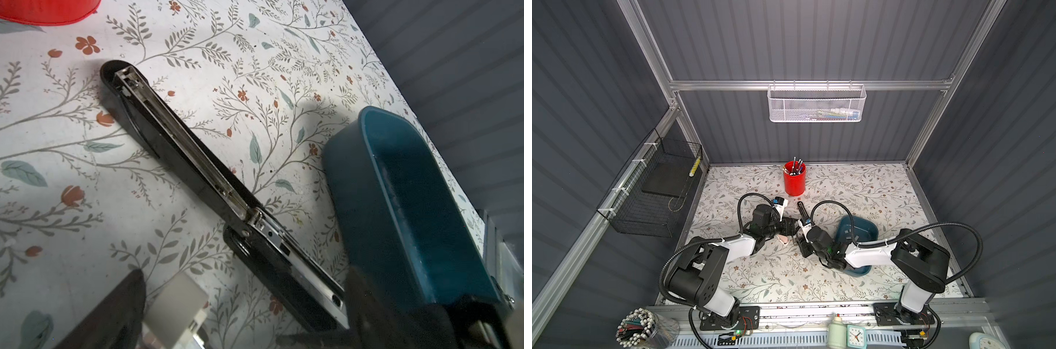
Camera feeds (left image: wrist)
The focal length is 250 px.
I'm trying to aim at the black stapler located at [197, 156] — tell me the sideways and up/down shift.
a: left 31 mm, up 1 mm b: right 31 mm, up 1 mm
a: left 31 mm, up 1 mm

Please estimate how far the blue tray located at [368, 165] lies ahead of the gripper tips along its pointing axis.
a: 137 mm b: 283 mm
a: 137 mm

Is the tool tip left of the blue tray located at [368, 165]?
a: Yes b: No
a: Yes

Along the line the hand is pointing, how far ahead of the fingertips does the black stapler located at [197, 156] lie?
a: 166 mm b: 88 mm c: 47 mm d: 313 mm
b: 88 mm

